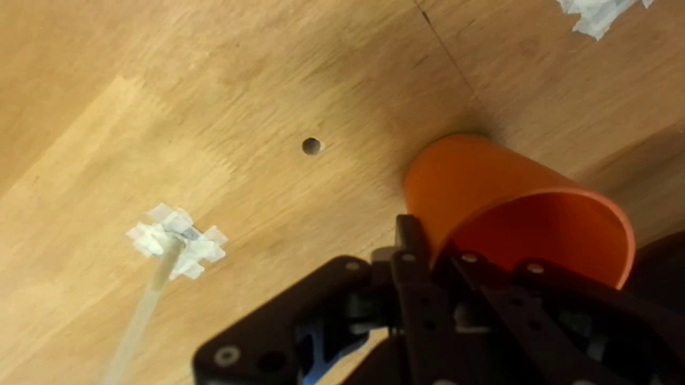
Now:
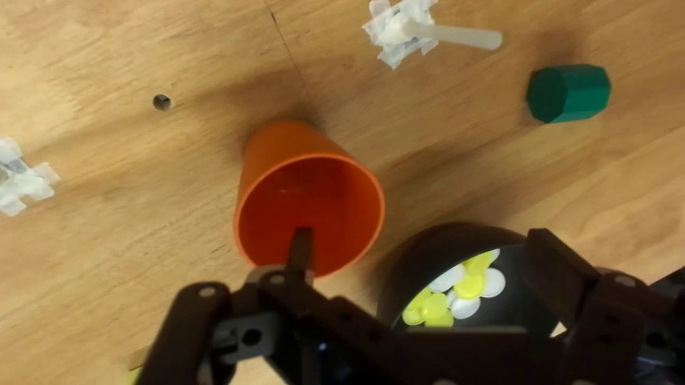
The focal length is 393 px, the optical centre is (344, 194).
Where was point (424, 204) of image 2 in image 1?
[652, 210]
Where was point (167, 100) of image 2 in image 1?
[316, 143]
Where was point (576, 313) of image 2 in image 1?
on the gripper
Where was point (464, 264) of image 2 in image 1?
out of view
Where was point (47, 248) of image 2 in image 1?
[227, 304]
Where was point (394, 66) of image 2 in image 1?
[599, 35]
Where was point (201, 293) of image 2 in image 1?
on the gripper
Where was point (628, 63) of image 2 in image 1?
out of view
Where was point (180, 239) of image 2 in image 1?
hidden
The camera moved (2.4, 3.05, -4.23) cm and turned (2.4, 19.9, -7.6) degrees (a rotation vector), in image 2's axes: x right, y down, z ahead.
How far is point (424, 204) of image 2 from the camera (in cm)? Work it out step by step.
Match in image 1: (652, 210)
Lens distortion: small
Corrected for the turn = (652, 210) rotated by (-2.4, -19.9, 7.6) degrees = (469, 248)
Parallax in x = 469 - 424 = 45 px
Pixels from centre = 469 - 344 = 125 px
Depth = (focal length · move right - pixels from centre · move ahead) / parallax = (393 · 2.4 - 125 · (-4.23)) / 45 = (943.2 - (-528.75)) / 45 = 1471.95 / 45 = 32.7 cm
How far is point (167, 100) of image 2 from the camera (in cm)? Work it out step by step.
Match in image 1: (316, 143)
Lens distortion: small
Corrected for the turn = (316, 143) rotated by (-2.4, -19.9, 7.6) degrees = (177, 143)
Parallax in y = 143 - 100 = 43 px
Pixels from centre = 143 - 194 = -51 px
Depth = (focal length · move down - pixels from centre · move ahead) / parallax = (393 · 3.05 - (-51) · (-4.23)) / 43 = (1198.65 - 215.73) / 43 = 982.92 / 43 = 22.9 cm
